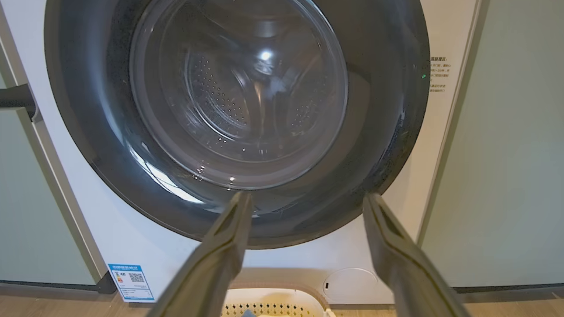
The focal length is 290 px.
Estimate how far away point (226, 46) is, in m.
0.374
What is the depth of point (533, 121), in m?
0.411
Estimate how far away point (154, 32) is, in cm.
35.7
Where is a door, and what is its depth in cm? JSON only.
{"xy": [307, 195], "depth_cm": 43.8}
